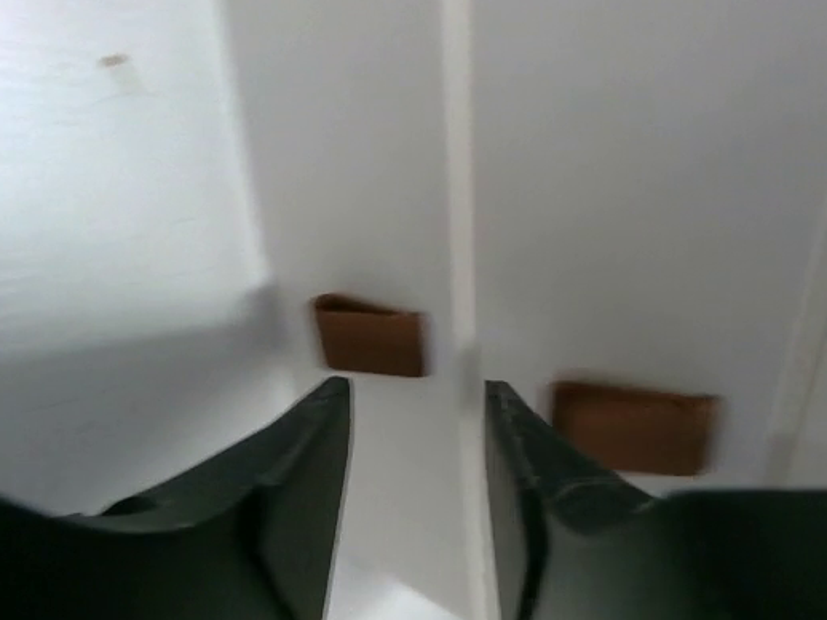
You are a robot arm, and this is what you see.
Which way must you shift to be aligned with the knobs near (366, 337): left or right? left
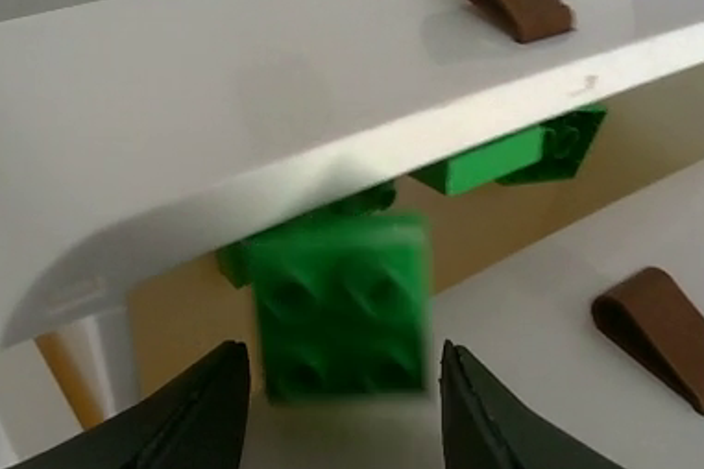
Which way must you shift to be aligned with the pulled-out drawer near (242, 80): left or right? left
